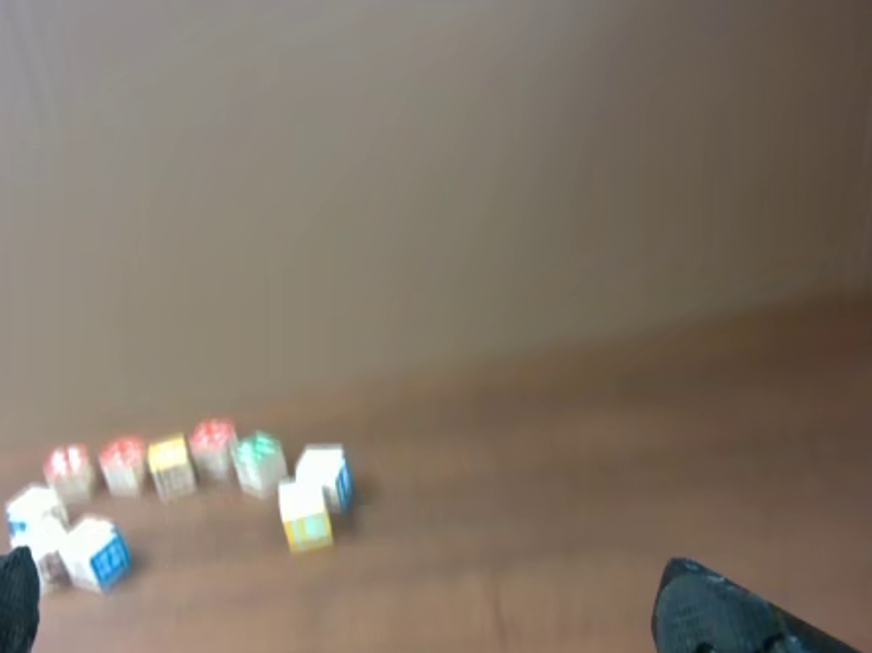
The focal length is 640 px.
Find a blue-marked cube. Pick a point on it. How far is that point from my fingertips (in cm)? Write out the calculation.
Where the fingertips would meet: pixel (345, 588), depth ≈ 9.5 cm
Blue-marked cube: pixel (320, 464), depth ≈ 47.1 cm
Forward = object depth − fingertip depth = 47.1 − 9.5 = 37.6 cm
Right of the fingertips ≈ -1.9 cm
Down from the fingertips ≈ 4.7 cm
Distance = √(forward² + right² + down²) = √(37.6² + (-1.9)² + 4.7²) = 37.9 cm
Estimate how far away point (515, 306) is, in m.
0.624
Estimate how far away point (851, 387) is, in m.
0.474
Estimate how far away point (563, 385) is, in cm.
56.2
